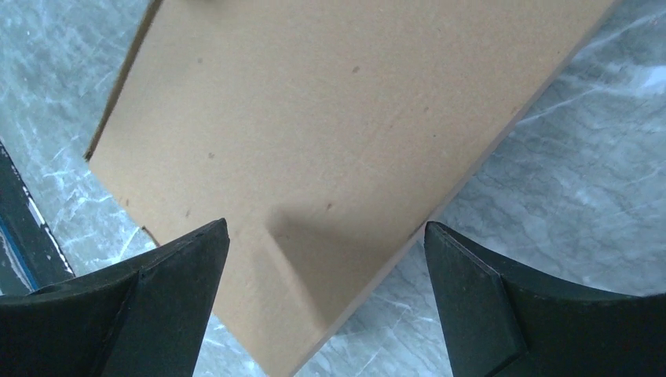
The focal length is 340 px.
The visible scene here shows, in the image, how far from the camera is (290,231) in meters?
0.161

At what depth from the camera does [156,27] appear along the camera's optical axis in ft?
0.615

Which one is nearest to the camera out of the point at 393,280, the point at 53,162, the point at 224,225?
the point at 224,225

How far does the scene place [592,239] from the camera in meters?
0.169

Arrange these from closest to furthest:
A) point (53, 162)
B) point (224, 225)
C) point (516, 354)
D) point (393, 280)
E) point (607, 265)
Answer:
point (516, 354)
point (224, 225)
point (607, 265)
point (393, 280)
point (53, 162)

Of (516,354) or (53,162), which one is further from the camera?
(53,162)

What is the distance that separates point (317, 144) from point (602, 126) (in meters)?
0.138

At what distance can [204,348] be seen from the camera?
0.274 meters

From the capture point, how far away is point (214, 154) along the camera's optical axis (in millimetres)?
177

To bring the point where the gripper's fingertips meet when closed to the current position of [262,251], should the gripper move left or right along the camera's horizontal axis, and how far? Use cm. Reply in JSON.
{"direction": "left", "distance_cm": 3.2}

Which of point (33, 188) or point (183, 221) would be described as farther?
point (33, 188)

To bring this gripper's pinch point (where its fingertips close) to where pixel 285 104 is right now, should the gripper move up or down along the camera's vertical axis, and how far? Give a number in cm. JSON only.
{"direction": "up", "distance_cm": 5.7}

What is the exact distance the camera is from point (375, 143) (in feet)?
0.471

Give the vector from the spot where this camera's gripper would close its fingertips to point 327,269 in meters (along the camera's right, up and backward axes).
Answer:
(0.000, -0.019, -0.007)

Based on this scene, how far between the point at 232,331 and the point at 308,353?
0.146 feet

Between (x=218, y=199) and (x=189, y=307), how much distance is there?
0.245 ft

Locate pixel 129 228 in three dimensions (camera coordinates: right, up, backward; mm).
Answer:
(-185, -36, -297)

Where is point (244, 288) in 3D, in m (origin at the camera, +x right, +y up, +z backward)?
(-0.048, -0.051, -0.172)

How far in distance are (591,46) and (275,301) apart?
0.197 meters

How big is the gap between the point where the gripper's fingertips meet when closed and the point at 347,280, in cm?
2.6

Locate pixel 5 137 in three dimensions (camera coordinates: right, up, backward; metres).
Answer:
(-0.355, 0.053, -0.359)

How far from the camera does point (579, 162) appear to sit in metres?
0.168

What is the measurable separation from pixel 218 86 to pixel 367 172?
0.302 ft

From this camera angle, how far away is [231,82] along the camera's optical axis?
172 mm

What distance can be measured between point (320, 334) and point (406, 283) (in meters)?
0.070

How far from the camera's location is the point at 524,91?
0.399 ft
